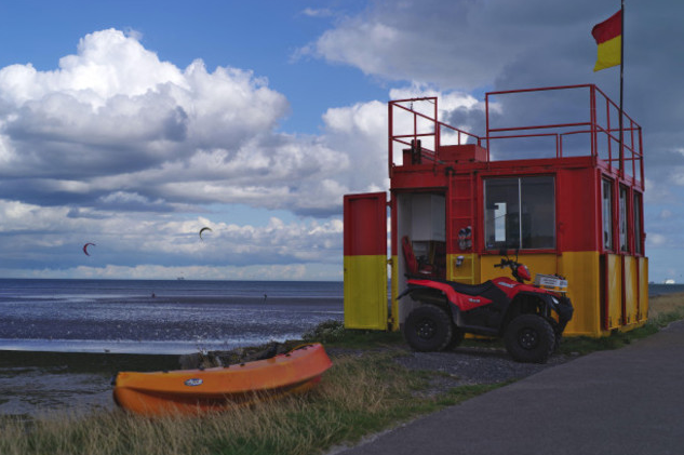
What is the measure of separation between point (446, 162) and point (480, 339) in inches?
162

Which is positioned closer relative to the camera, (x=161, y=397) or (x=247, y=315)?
(x=161, y=397)

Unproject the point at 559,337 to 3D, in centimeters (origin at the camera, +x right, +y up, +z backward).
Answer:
(402, -204, -1449)

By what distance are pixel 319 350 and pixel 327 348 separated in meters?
5.65

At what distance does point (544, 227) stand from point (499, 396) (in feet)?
23.3

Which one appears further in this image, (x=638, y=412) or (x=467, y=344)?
(x=467, y=344)

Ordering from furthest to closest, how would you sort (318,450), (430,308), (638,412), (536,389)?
1. (430,308)
2. (536,389)
3. (638,412)
4. (318,450)

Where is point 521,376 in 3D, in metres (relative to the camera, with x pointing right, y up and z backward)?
(2.79, -2.32, -12.19)

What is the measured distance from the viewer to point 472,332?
14.5m

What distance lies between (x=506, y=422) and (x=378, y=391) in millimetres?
2122

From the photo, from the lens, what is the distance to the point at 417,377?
1149 cm

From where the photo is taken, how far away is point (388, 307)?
705 inches

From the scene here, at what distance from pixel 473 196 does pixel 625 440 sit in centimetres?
980

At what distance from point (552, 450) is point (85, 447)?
14.3 feet

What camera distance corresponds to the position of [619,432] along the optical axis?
753 centimetres

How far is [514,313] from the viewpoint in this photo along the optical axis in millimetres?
14287

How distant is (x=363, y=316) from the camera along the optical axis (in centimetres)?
1784

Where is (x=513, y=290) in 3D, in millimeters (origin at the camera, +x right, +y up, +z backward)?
(3081, -1124, -14038)

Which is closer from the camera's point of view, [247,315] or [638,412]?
[638,412]

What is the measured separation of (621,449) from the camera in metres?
6.86

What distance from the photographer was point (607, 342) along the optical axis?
15982mm

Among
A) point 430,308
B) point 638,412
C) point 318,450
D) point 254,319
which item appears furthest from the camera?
point 254,319

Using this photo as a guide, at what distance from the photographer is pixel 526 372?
12.7 meters
